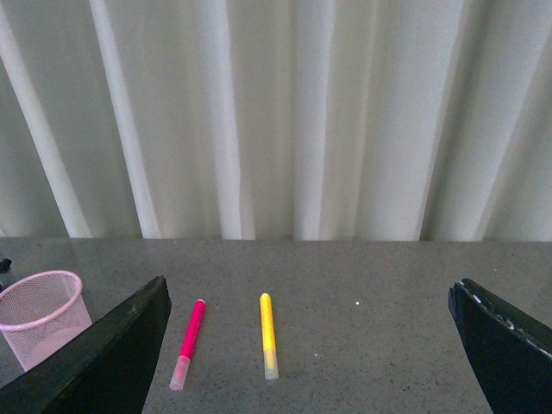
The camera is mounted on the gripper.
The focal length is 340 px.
Find: distance between gripper tips and the pink pen. Report lengths in m.
Answer: ~0.370 metres
